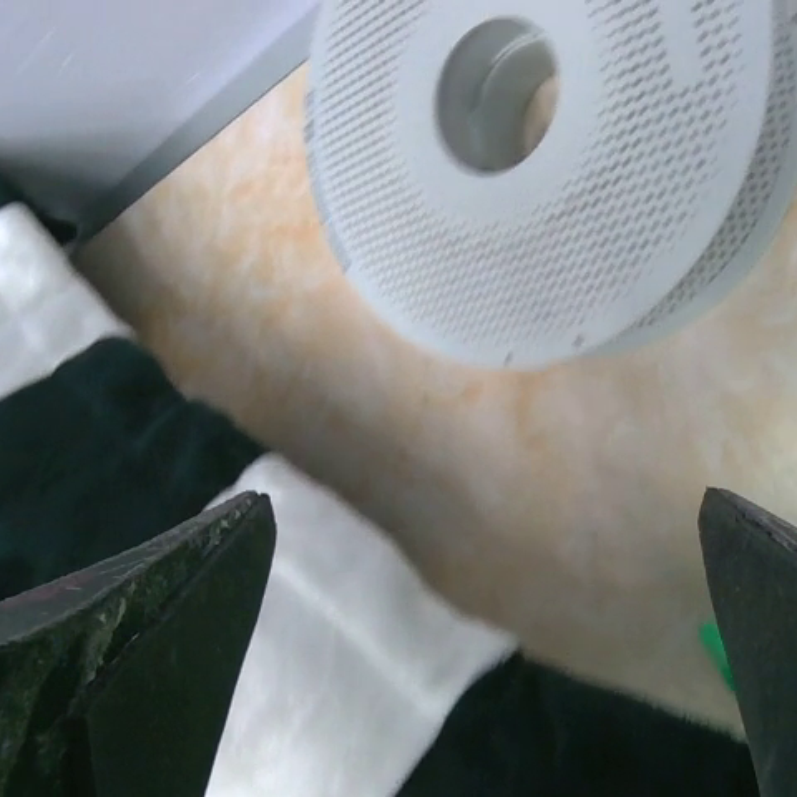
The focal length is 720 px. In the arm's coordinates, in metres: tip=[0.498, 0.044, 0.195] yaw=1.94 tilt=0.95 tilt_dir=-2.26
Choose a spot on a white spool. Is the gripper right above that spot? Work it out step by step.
White spool: at (542, 256)
Where the gripper would land: (735, 427)
Offset right in the picture ≈ -0.049 m
Offset up in the picture ≈ 0.064 m
Picture right, in the arm's axes = (cos(yaw), sin(yaw)) = (cos(1.94), sin(1.94)) = (-0.361, 0.933)
Picture up, in the arm's axes = (-sin(yaw), cos(yaw)) = (-0.933, -0.361)
Move = offset right * picture right + offset up * picture up = -0.049 * (-0.361, 0.933) + 0.064 * (-0.933, -0.361) = (-0.042, -0.069) m
New position = tip + move = (0.498, 0.044) + (-0.042, -0.069) = (0.456, -0.025) m
Distance to move = sqrt((-0.042)^2 + (-0.069)^2) = 0.081 m
Lined up (within 0.02 m)? 0.081 >= 0.02, so no
